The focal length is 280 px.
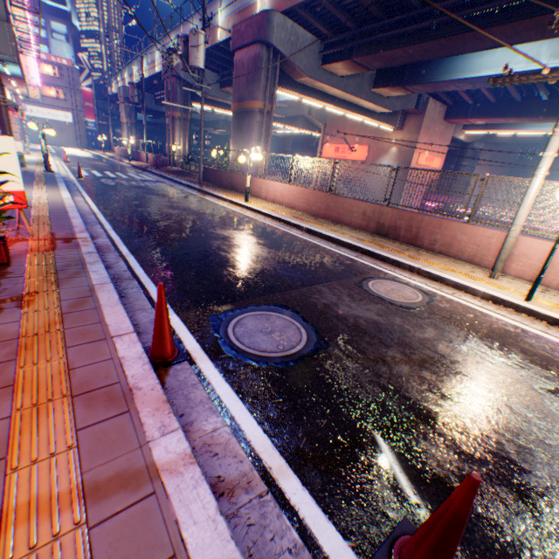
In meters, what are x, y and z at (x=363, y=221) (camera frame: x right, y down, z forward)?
(3.02, -2.08, 10.02)

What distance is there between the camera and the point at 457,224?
7699mm

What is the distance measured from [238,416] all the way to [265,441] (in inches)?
13.1

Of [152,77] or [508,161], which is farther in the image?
[508,161]

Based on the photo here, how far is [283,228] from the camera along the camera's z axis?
32.5 ft

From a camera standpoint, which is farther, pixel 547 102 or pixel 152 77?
pixel 152 77

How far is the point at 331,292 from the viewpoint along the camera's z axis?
521 centimetres

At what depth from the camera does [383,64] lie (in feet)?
52.0

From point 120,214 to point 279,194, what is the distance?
23.7 ft

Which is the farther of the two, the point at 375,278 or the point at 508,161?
the point at 508,161

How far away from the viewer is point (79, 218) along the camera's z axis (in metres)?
6.82

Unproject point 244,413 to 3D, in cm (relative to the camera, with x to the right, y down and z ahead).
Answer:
(-31, 119, 247)

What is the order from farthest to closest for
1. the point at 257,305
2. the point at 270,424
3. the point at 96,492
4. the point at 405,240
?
the point at 405,240 > the point at 257,305 > the point at 270,424 > the point at 96,492

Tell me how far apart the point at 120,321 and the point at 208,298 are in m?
1.42

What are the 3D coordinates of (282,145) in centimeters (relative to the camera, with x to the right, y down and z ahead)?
(66, -2913, 6072)

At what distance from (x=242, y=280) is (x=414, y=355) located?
3035 millimetres

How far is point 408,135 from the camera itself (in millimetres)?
26672

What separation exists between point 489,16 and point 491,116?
17259 mm

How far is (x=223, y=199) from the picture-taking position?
1396 cm

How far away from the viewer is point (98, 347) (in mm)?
2705

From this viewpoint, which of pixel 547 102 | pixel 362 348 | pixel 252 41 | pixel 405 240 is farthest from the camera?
pixel 547 102

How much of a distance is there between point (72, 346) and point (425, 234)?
28.8ft

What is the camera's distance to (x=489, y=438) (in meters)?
2.56
